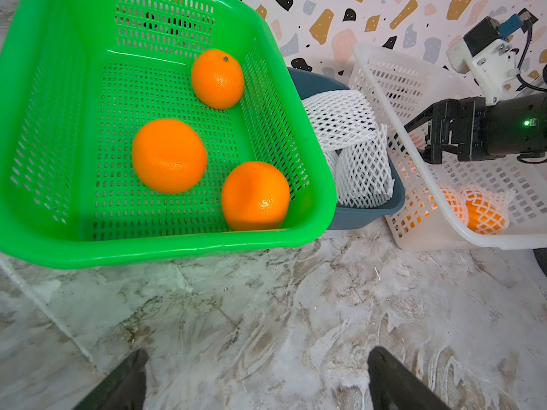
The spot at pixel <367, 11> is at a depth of 491 millimetres.
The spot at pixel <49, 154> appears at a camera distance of 206 millimetres.
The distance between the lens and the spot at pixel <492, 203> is 378 millimetres.
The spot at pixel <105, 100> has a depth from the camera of 308 millimetres.
